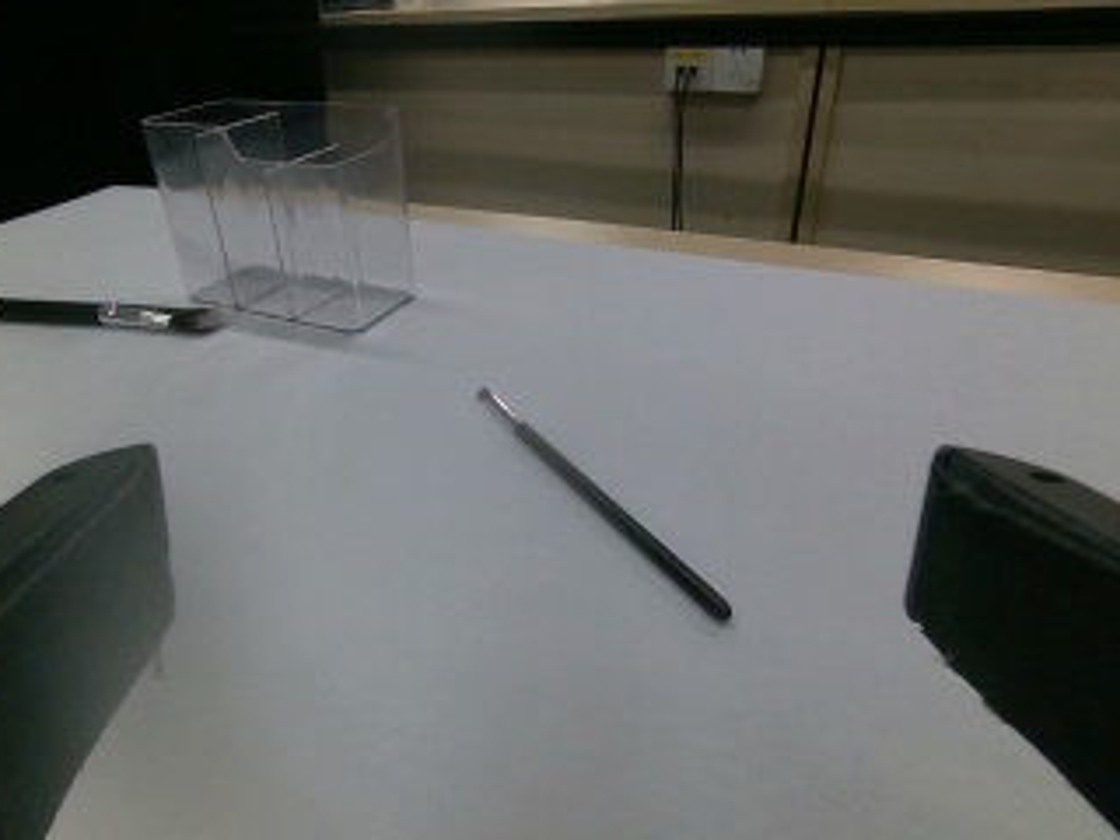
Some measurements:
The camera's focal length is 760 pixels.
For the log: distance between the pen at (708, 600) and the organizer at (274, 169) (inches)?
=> About 10.6 inches, straight-line.
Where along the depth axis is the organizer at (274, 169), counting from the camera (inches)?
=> Estimated at 13.9 inches.
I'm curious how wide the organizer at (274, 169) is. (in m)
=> About 0.129 meters.
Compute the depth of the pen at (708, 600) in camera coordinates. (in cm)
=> About 21.1 centimeters from the camera.
